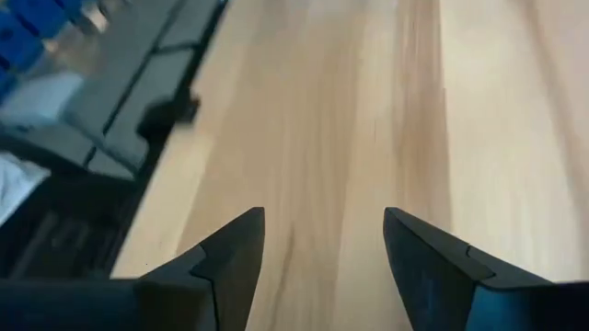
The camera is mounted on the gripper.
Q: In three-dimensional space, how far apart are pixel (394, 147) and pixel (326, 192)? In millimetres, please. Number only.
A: 41
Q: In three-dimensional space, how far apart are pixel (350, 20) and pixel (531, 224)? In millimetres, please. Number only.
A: 167
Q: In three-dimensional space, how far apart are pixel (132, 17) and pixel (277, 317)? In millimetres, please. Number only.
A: 3044
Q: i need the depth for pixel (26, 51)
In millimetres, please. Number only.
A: 2191
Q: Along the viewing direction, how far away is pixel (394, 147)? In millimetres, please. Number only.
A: 149
